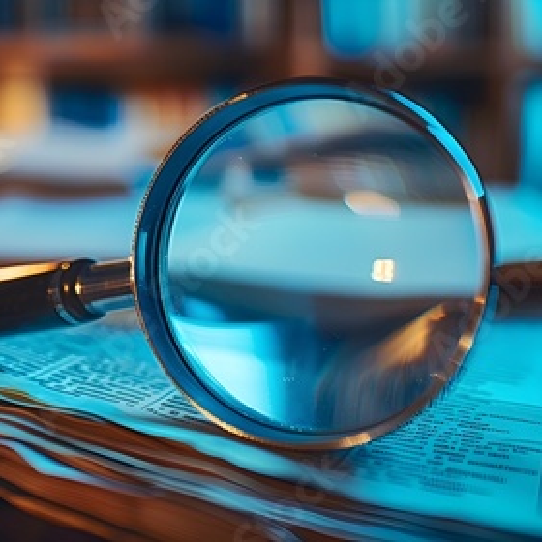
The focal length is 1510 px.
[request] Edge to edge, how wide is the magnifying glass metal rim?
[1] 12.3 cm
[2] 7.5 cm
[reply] [2] 7.5 cm
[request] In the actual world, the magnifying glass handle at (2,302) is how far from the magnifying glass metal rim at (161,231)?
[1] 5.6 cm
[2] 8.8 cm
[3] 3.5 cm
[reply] [1] 5.6 cm
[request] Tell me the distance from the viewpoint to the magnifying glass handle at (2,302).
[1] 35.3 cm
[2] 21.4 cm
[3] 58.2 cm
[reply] [1] 35.3 cm
